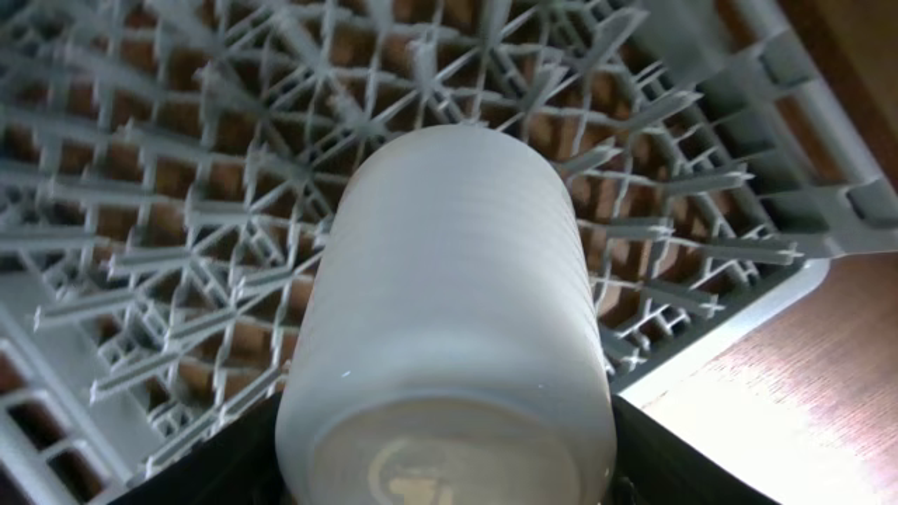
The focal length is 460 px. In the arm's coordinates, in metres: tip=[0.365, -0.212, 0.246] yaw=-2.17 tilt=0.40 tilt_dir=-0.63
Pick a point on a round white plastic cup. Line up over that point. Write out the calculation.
Round white plastic cup: at (444, 411)
Spot straight below the gripper: (444, 418)
Gap right in the image ≈ -0.001 m
Gap up in the image ≈ 0.012 m
Image right, in the arm's axes = (cos(yaw), sin(yaw)) = (cos(-2.17), sin(-2.17)) = (-0.564, -0.826)
Image up, in the arm's axes = (-sin(yaw), cos(yaw)) = (0.826, -0.564)
Move = gap right × image right + gap up × image up = -0.001 × (-0.564, -0.826) + 0.012 × (0.826, -0.564) = (0.010, -0.006) m
New position = tip + move = (0.365, -0.212) + (0.010, -0.006) = (0.375, -0.218) m
Distance to move = √(0.010² + (-0.006)²) = 0.012 m
Lined up before the move (within 0.02 m)? 0.012 < 0.02, so yes
